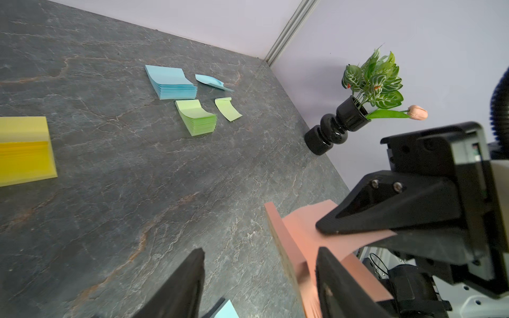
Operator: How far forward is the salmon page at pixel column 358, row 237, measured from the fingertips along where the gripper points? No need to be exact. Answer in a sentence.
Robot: Along where the gripper points, the separation between its tips and the salmon page at pixel column 358, row 237 is 1cm.
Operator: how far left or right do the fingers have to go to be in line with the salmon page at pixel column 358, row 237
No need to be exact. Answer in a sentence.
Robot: The sideways correction needed to align the end effector with the salmon page at pixel column 358, row 237 is 6cm to the right.
